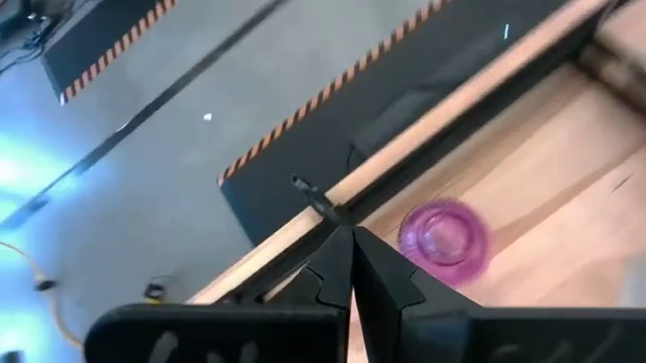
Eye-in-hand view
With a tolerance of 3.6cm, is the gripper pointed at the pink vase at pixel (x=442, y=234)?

no

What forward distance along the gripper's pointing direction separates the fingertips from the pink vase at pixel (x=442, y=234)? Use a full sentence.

Measured along the approach axis, the fingertips are short of the pink vase at pixel (x=442, y=234) by 9.1cm.

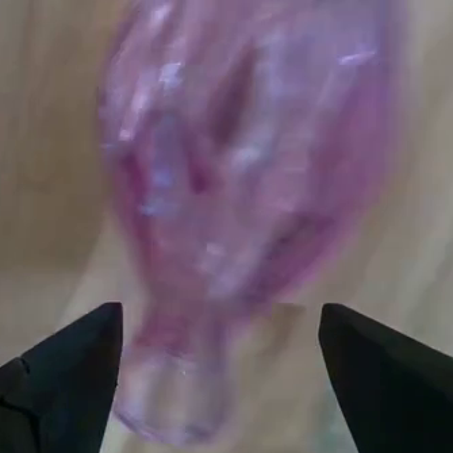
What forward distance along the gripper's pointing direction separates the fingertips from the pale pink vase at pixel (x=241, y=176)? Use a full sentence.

Measured along the approach axis, the fingertips are short of the pale pink vase at pixel (x=241, y=176) by 3.1cm.

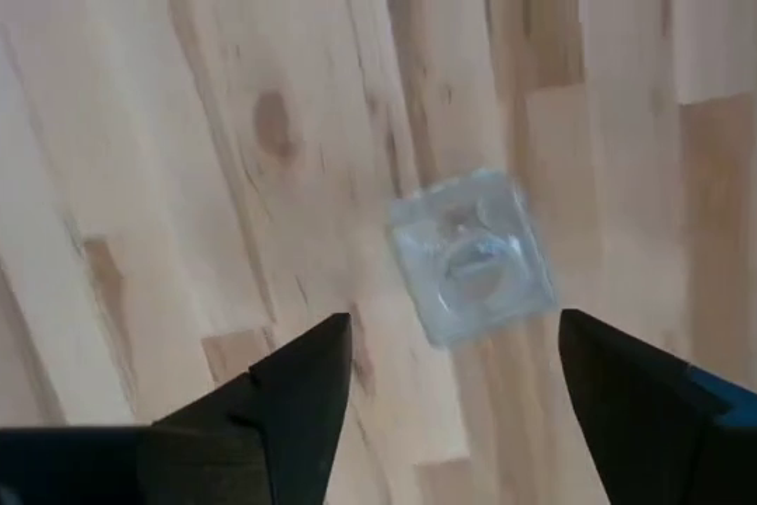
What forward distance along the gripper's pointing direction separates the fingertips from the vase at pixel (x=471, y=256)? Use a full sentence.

Measured along the approach axis, the fingertips are short of the vase at pixel (x=471, y=256) by 12.6cm.

